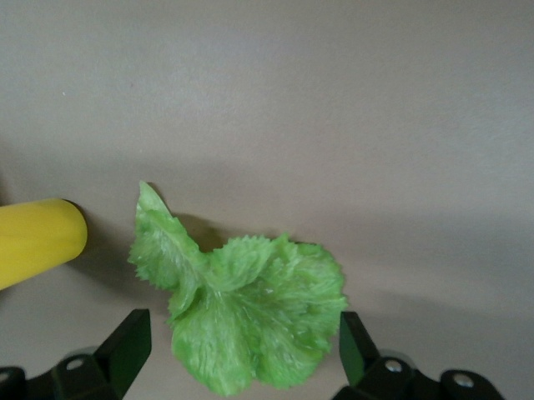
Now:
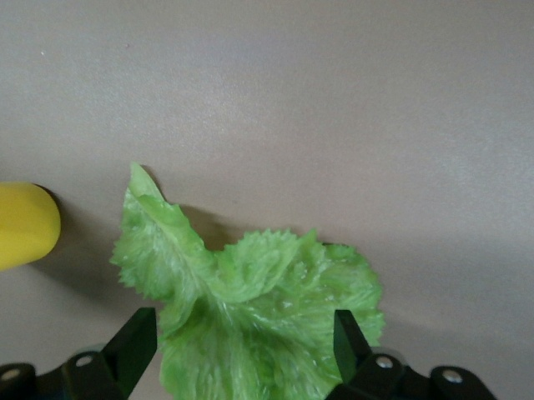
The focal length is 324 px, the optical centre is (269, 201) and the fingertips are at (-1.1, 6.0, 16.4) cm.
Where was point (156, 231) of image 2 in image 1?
[163, 235]
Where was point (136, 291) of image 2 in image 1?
[149, 283]
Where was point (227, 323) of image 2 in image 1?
[221, 307]
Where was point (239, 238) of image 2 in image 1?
[224, 243]
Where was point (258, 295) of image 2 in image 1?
[244, 285]
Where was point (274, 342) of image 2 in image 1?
[259, 321]
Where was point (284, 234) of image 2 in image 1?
[260, 239]
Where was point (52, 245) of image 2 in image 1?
[81, 248]
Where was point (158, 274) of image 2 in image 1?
[166, 270]
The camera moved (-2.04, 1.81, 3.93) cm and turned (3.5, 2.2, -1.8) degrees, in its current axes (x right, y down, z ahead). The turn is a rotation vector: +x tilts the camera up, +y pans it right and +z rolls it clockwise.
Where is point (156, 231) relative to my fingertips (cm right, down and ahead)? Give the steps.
In image 1: (163, 235)
Lens distortion: small
Corrected for the turn = (163, 235) rotated by (-3.5, -2.2, 1.8) degrees = (147, 252)
Shift in y = 252 - 231 = 21 px
Pixels from centre = 252 - 201 = 51 px
Depth = (focal length * move down - pixels from centre * move ahead) / shift = (324 * 1.81 - 51 * 3.93) / 21 = (586.44 - 200.43) / 21 = 386.01 / 21 = 18.4 cm
Right of the camera = (x - centre x) * depth / focal length = (156 - 269) * 18.4 / 324 = -6.4 cm
Down from the camera = (y - centre y) * depth / focal length = (231 - 201) * 18.4 / 324 = 1.7 cm
Offset = (right, down, depth) - fingertips = (-6.4, 1.7, 18.4) - (-1.1, 6.0, 16.4) = (-5.3, -4.3, 2.0) cm
Would the fingertips close on that exact spot? no
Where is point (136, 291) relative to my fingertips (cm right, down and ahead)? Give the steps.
In image 1: (149, 283)
Lens distortion: small
Corrected for the turn = (149, 283) rotated by (-3.5, -2.2, 1.8) degrees = (129, 302)
Shift in y = 302 - 291 = 11 px
Pixels from centre = 302 - 201 = 101 px
Depth = (focal length * move down - pixels from centre * move ahead) / shift = (324 * 1.81 - 101 * 3.93) / 11 = (586.44 - 396.93) / 11 = 189.51 / 11 = 17.2 cm
Right of the camera = (x - centre x) * depth / focal length = (136 - 269) * 17.2 / 324 = -7.1 cm
Down from the camera = (y - centre y) * depth / focal length = (291 - 201) * 17.2 / 324 = 4.8 cm
Offset = (right, down, depth) - fingertips = (-7.1, 4.8, 17.2) - (-1.1, 6.0, 16.4) = (-6.0, -1.2, 0.8) cm
Would the fingertips close on that exact spot? no
